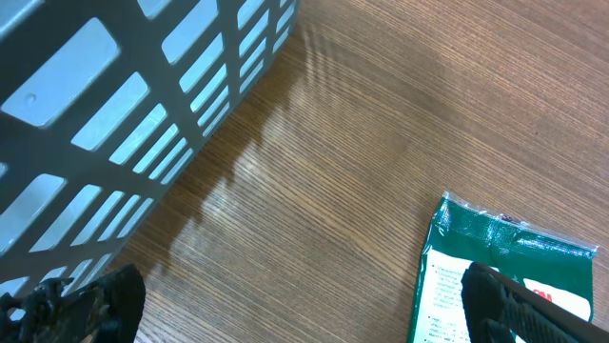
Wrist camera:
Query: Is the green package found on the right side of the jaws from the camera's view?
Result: Yes.
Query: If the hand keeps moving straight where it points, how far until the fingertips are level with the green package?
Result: ~115 millimeters.
